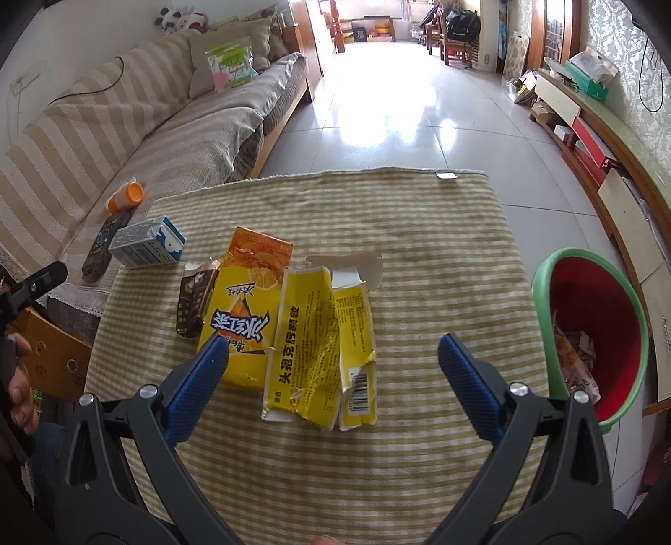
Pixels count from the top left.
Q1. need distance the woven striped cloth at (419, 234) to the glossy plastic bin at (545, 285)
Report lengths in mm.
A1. I'd say 154 mm.

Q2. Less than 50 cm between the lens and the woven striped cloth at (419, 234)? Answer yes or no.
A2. Yes.

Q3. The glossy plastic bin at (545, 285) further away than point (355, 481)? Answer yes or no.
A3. Yes.

